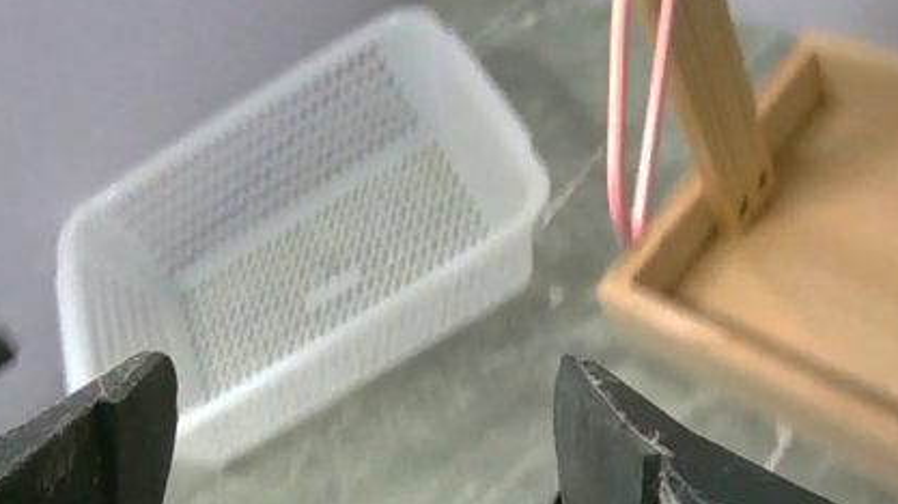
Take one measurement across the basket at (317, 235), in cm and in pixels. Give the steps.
True span: about 35.8 cm
Edges: (68, 383), (513, 116)
Apparent span = sqrt((513 - 68)^2 + (383 - 116)^2) = 519 px
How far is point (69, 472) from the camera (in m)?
0.102
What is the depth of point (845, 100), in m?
0.624
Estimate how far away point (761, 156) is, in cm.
58.1
